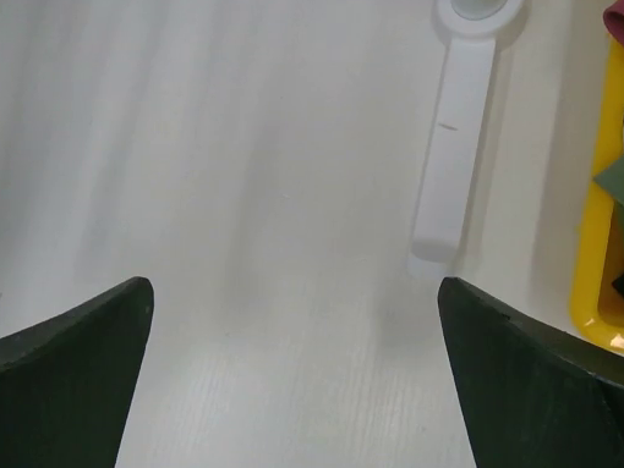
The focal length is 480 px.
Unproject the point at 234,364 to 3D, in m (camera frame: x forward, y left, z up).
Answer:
(0.350, 0.057, -0.095)

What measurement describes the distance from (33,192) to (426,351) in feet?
1.236

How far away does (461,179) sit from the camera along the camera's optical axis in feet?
0.983

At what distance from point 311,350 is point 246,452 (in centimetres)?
8.7

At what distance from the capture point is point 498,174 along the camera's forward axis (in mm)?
310

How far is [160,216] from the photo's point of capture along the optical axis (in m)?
0.390

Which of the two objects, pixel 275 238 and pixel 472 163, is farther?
pixel 275 238

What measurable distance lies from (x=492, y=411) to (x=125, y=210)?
14.15 inches

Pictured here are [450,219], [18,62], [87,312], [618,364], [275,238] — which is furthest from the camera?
[18,62]

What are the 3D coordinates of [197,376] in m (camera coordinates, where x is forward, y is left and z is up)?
(0.358, 0.085, -0.107)

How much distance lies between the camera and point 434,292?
0.312 metres

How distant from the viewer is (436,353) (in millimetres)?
306

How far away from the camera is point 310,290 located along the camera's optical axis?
0.340 meters

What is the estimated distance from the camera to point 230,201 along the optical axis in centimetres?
37.1

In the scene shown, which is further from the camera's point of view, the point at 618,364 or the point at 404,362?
the point at 404,362

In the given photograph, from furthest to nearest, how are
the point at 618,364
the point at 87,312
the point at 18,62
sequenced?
the point at 18,62, the point at 87,312, the point at 618,364

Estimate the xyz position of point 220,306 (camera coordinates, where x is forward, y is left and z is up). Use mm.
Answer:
(360, 68, -54)

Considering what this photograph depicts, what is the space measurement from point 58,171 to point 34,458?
0.409 meters

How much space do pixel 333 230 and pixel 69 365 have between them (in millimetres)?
255

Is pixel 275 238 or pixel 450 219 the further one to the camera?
pixel 275 238

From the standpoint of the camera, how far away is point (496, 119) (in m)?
0.315

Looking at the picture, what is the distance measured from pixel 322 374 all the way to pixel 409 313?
0.238ft

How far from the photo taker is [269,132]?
1.211 ft
